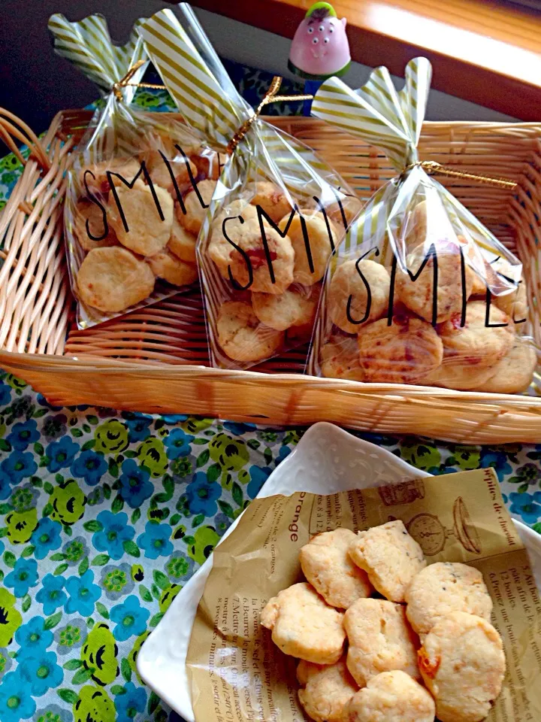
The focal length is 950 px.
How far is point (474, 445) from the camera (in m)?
0.501
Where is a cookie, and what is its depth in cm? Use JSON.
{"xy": [445, 595], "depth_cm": 41.8}
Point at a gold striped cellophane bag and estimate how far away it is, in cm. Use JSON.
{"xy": [251, 204], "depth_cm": 50.0}
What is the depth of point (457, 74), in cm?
56.9
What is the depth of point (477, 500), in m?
0.442
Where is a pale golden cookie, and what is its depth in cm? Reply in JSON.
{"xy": [379, 640], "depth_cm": 41.0}
